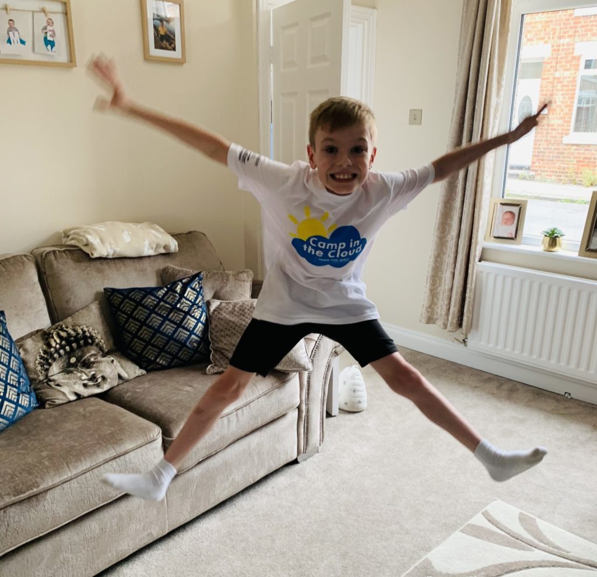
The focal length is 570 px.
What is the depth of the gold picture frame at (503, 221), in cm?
360.0
